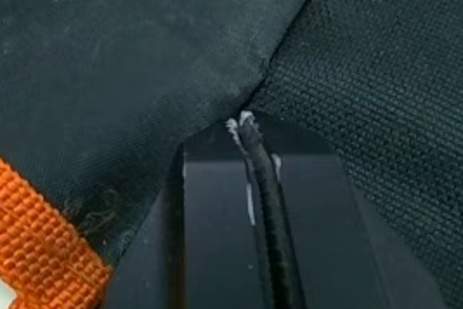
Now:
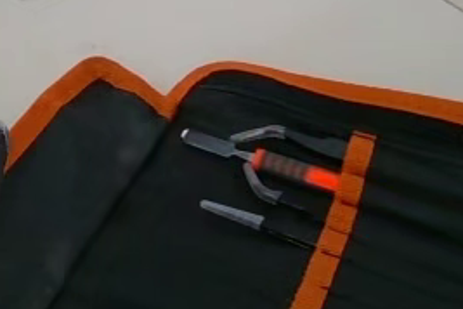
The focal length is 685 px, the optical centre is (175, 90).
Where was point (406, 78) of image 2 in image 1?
out of view
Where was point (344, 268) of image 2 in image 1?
out of view
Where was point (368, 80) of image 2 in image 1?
out of view
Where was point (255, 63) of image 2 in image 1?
out of view
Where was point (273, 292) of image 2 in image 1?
out of view
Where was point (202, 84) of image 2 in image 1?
out of view
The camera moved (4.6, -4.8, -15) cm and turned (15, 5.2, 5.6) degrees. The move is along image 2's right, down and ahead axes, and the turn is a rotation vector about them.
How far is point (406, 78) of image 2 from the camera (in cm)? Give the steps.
Same point in image 1: out of view, so can't triangulate
Depth by eye: about 32.2 cm
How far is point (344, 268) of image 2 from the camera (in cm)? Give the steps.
Same point in image 1: out of view, so can't triangulate
Depth by eye: about 25.0 cm
